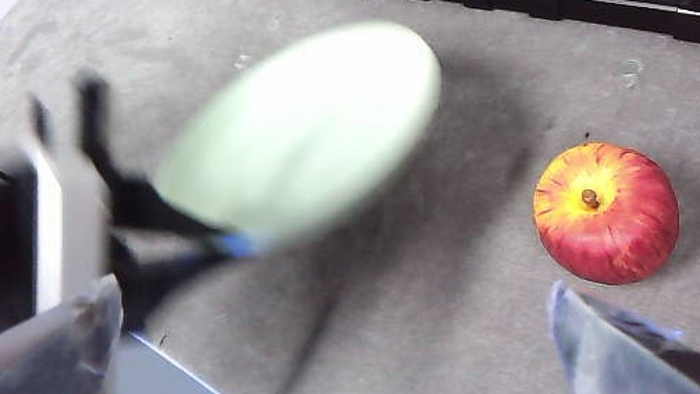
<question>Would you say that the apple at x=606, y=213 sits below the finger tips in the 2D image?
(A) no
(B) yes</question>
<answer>(A)</answer>
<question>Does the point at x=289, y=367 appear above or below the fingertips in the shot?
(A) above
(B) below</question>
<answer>(B)</answer>
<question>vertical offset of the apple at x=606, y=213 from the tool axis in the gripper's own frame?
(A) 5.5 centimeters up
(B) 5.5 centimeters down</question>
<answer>(B)</answer>
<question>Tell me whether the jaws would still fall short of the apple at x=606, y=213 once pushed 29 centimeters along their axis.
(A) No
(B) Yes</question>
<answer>(A)</answer>
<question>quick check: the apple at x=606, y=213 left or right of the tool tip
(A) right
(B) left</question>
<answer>(A)</answer>
